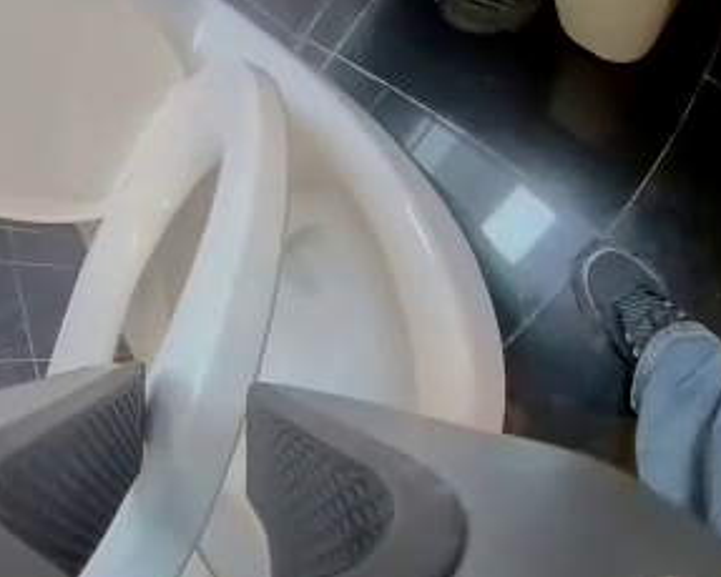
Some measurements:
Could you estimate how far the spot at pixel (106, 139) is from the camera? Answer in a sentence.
It's roughly 14.1 inches from the lens.

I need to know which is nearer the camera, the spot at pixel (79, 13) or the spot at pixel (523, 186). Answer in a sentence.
I'd say the spot at pixel (79, 13).

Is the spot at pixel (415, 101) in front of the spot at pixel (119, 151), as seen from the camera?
No.

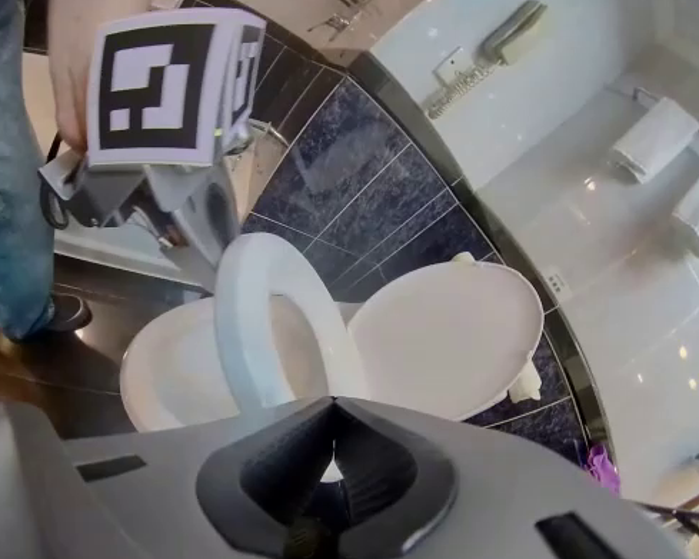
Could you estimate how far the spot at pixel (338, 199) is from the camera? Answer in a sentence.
It's roughly 23.6 inches from the lens.

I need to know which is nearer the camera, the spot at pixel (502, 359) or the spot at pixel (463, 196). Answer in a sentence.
I'd say the spot at pixel (502, 359).

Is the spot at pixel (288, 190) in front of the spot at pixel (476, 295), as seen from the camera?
No.

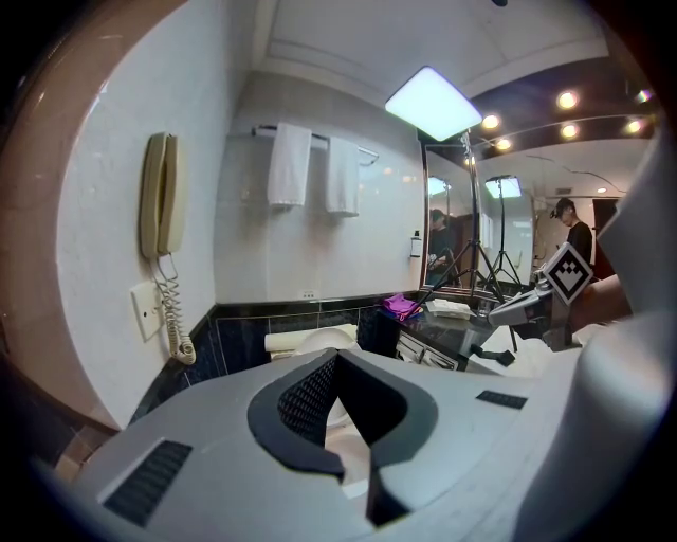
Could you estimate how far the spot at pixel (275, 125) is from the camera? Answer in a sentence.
It's roughly 20.8 inches from the lens.

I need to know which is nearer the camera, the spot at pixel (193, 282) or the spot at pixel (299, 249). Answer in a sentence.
I'd say the spot at pixel (193, 282).

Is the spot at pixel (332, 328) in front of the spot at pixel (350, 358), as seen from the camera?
No.

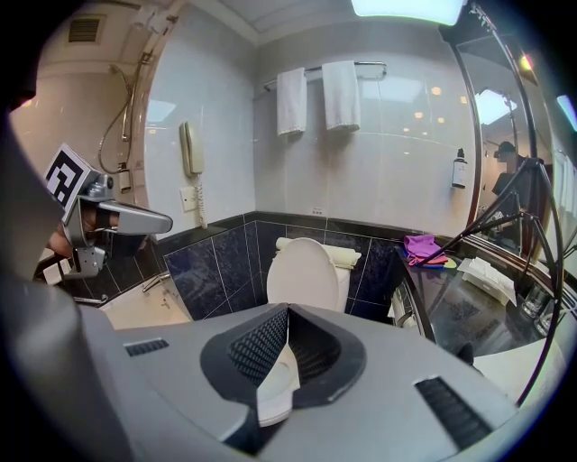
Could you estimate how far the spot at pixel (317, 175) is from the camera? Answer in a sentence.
It's roughly 24.6 inches from the lens.

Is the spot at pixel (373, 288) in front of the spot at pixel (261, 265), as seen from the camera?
Yes.

